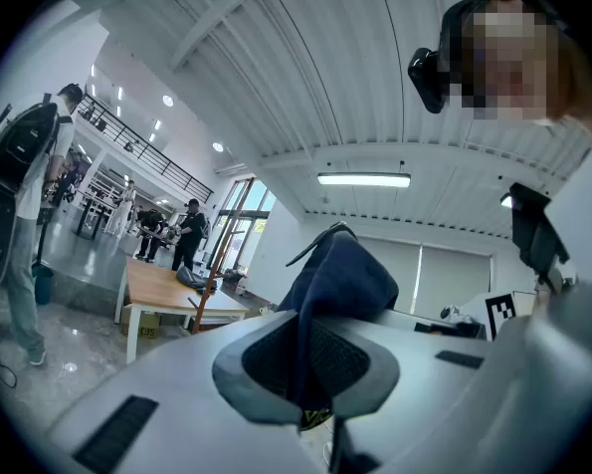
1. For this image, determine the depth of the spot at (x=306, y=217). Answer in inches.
157.7 inches
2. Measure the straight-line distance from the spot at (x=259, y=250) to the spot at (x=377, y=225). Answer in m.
3.238 metres
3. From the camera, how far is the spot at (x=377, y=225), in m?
3.093 metres
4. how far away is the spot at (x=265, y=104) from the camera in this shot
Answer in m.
1.448 metres
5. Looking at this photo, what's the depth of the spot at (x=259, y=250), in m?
4.369 metres
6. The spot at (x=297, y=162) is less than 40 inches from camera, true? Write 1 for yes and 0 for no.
0
